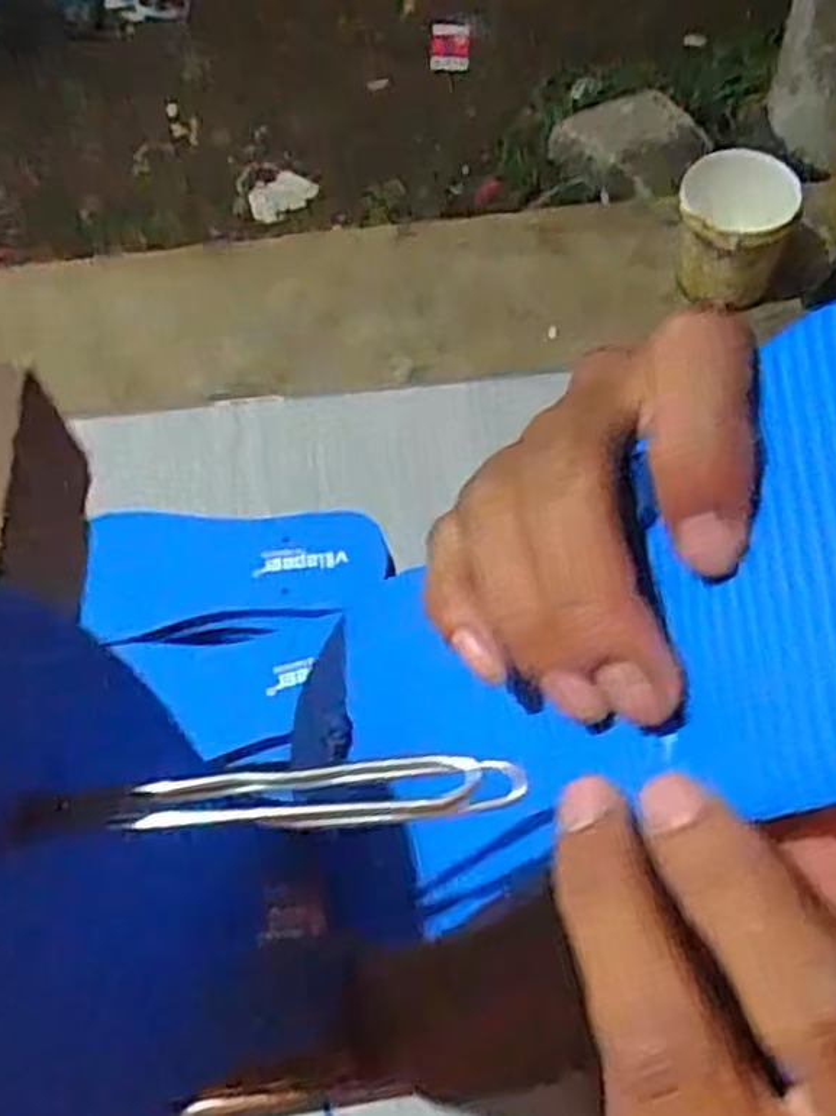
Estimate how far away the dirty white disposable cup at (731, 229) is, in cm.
103.6
